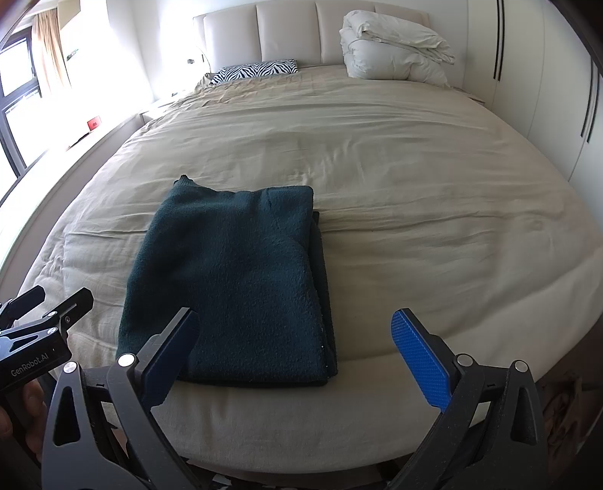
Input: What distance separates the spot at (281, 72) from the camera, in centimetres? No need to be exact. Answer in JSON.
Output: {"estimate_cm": 125}
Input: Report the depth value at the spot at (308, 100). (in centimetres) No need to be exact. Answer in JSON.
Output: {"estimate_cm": 77}
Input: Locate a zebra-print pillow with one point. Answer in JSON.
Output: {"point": [256, 69]}
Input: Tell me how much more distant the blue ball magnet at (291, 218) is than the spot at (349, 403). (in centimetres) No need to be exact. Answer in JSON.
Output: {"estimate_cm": null}
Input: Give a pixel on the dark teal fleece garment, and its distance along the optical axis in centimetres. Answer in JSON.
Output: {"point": [233, 286], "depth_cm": 26}
